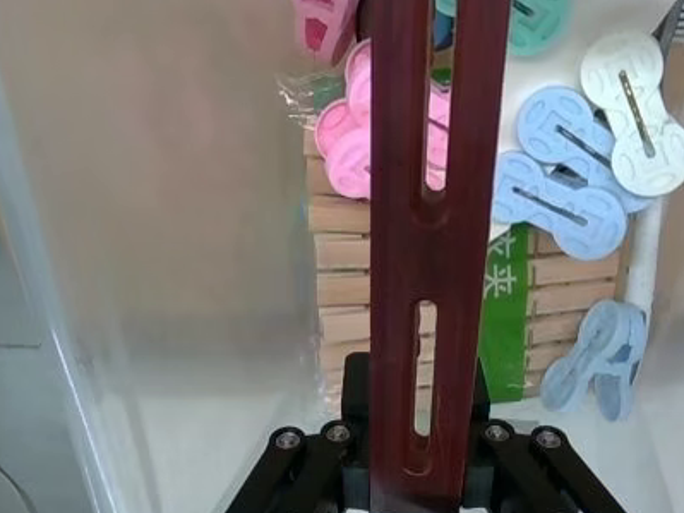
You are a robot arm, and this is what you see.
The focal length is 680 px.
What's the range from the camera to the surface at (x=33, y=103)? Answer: 23.6 centimeters
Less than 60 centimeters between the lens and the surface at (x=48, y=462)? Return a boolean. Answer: false
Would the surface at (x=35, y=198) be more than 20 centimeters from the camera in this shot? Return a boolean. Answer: true
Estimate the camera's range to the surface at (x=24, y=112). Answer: 23.1 centimeters
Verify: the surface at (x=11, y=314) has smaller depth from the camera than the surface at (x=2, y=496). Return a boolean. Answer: true
